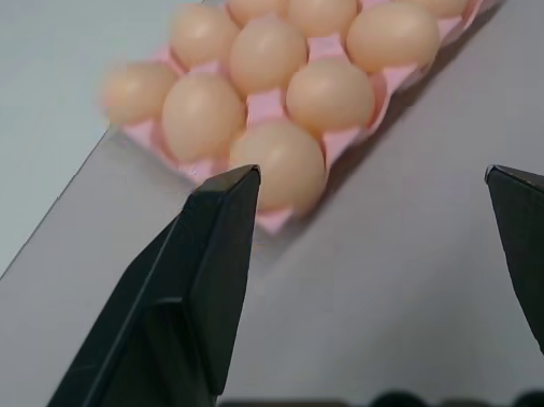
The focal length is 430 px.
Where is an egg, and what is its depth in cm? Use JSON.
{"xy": [288, 164], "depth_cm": 16.1}
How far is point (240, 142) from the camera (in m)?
0.170
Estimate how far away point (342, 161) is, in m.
0.210
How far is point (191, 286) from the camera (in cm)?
6.2
